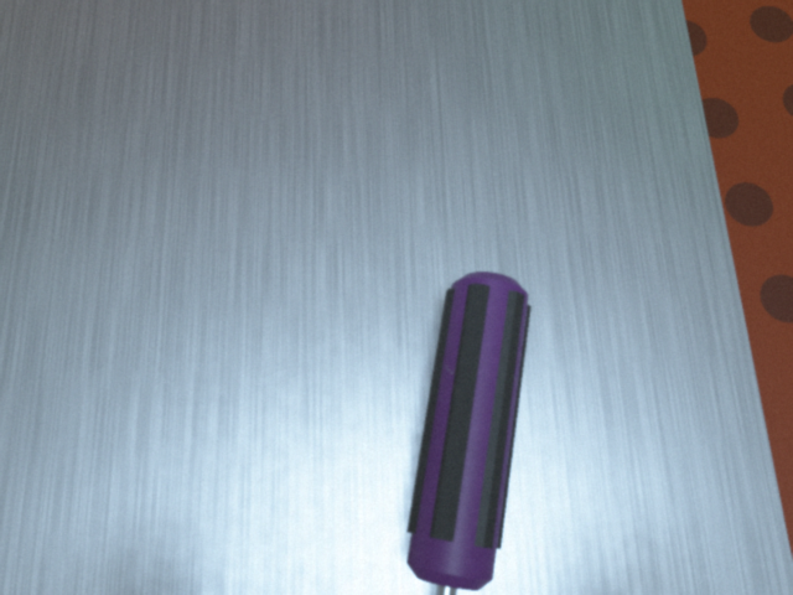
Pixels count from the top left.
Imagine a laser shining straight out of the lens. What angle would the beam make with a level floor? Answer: 73°
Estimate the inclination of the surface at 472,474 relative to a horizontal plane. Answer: 6°
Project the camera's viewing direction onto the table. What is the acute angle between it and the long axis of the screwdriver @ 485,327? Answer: 7°
